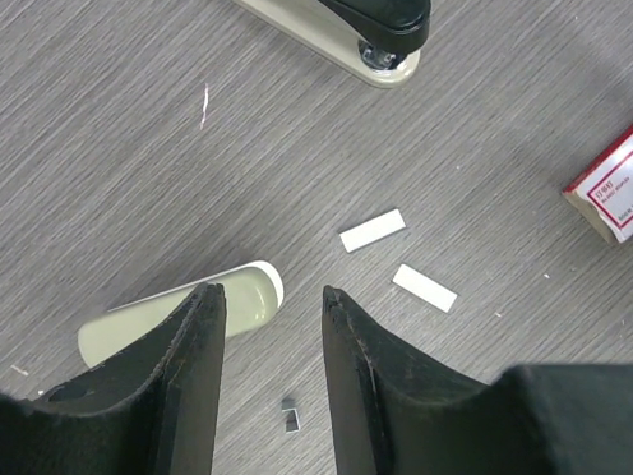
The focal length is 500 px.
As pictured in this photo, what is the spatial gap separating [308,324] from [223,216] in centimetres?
7.7

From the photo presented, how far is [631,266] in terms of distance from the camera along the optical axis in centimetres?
28.9

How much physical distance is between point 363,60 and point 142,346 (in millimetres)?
223

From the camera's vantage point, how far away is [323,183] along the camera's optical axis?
28.2 cm

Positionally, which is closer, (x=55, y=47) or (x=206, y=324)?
(x=206, y=324)

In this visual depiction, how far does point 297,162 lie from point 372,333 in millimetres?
190

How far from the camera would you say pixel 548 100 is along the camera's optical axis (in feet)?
0.940

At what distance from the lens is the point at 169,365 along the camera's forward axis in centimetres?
8.4

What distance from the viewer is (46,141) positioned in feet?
0.906

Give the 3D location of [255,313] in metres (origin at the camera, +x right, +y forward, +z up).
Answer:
(-0.028, 0.228, -0.035)

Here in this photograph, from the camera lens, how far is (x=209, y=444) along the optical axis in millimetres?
118

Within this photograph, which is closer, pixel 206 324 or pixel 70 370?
pixel 206 324

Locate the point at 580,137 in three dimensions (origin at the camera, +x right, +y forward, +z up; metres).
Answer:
(0.147, 0.287, 0.056)

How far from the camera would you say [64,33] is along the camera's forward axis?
0.276 meters

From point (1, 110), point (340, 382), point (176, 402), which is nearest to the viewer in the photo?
point (176, 402)

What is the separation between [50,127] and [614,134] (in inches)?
12.54

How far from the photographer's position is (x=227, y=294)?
0.227 m

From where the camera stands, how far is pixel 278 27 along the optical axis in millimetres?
279

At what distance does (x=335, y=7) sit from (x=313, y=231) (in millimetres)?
116

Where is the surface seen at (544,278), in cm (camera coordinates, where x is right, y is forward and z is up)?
(12.7, 28.8, -2.3)

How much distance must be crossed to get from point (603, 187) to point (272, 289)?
18.6 cm

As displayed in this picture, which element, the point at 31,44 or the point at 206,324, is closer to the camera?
the point at 206,324

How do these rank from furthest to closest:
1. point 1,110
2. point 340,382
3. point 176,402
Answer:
point 1,110, point 340,382, point 176,402
